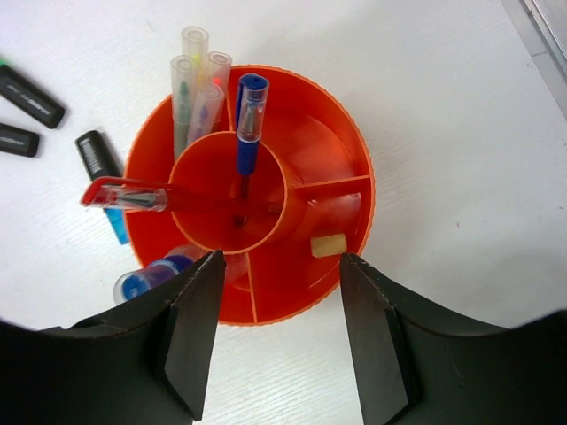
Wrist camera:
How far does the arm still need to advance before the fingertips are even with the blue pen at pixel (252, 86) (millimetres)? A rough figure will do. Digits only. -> 38
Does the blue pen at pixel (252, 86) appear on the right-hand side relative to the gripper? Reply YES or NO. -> NO
